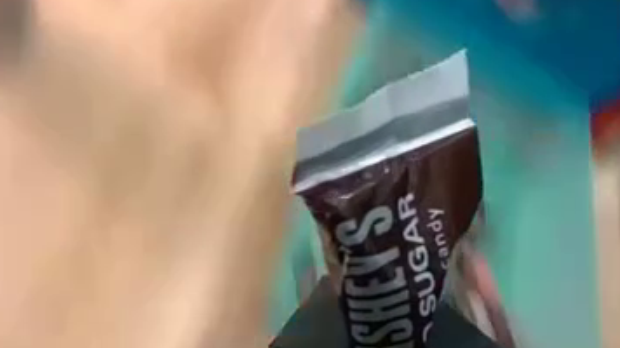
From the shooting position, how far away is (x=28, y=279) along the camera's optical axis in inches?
10.90

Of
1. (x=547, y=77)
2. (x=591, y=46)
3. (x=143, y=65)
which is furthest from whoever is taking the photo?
(x=591, y=46)

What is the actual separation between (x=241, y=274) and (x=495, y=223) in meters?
0.208

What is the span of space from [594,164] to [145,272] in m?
0.422

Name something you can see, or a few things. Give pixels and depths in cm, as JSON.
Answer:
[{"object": "maroon-brown wrapped candy", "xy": [384, 246], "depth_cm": 7.5}]

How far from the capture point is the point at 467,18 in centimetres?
46.1

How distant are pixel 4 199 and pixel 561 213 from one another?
40.3 centimetres

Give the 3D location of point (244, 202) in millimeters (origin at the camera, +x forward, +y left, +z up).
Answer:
(351, 41, -18)

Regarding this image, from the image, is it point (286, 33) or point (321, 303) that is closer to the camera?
point (321, 303)

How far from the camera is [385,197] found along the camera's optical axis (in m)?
0.074

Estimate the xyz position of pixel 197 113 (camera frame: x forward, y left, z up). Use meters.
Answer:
(0.372, 0.073, 0.039)

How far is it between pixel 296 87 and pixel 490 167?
6.73 inches

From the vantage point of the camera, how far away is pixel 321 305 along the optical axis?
0.291 feet

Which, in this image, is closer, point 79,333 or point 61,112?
point 79,333

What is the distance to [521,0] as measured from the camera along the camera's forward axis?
0.597 metres

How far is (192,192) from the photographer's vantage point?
340mm

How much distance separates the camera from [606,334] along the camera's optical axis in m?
0.416

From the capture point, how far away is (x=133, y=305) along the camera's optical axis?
291 millimetres
